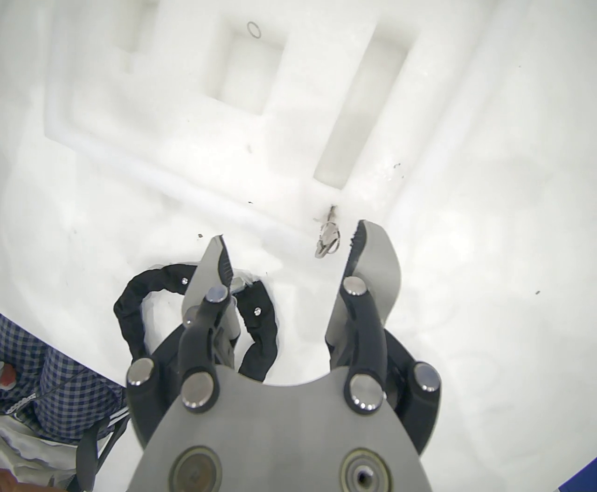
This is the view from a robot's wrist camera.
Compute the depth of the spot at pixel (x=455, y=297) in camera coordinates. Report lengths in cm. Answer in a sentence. The distance between the lens and the spot at pixel (x=455, y=297) is 19.3cm.
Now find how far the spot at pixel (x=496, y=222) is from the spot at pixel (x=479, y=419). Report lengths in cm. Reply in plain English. Straight-line distance, the spot at pixel (x=479, y=419) to the spot at pixel (x=496, y=222): 23.1cm.
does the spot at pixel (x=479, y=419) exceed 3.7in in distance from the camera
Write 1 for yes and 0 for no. 1
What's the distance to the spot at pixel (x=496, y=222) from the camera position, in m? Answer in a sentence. The spot at pixel (x=496, y=222) sits 0.168m from the camera.
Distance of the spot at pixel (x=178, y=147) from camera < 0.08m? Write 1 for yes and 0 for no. 0
